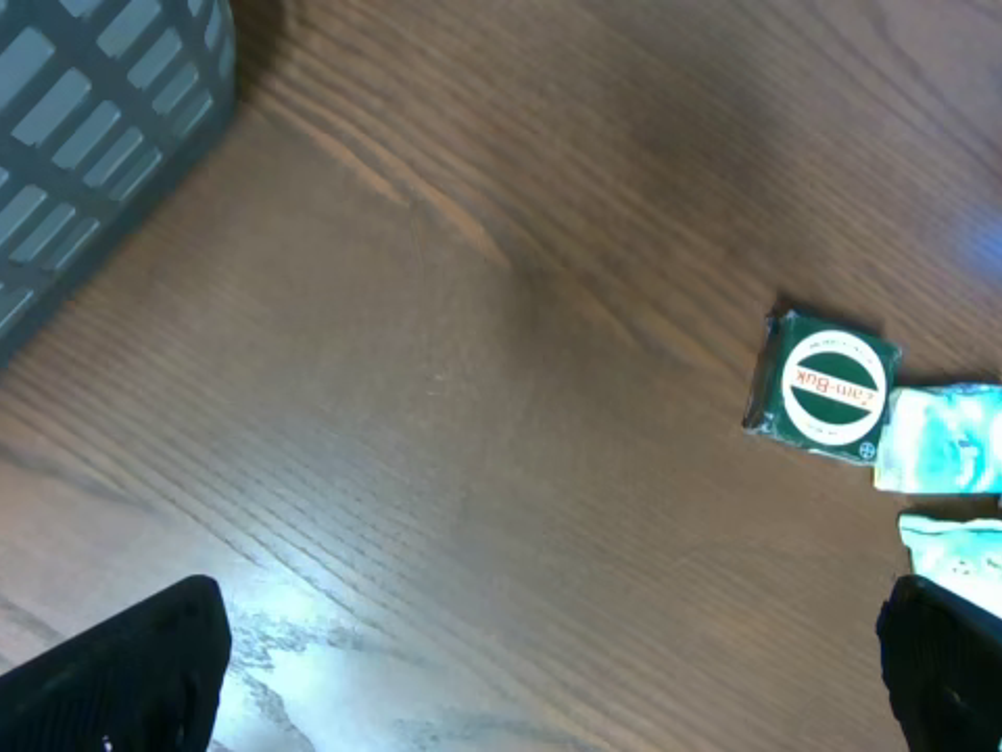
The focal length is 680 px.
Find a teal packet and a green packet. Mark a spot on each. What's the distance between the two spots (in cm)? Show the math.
Teal packet: pixel (952, 450), depth ≈ 33.2 cm
Green packet: pixel (823, 379), depth ≈ 33.0 cm
Offset across the image ≈ 7.4 cm
Depth offset = 33.2 − 33.0 = 0.2 cm
Straight-line distance = √(offset across the image² + depth offset²) = √(7.4² + 0.2²) = 7.4 cm
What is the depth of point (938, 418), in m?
0.335
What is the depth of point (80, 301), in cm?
30.6
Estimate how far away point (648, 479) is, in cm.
34.0
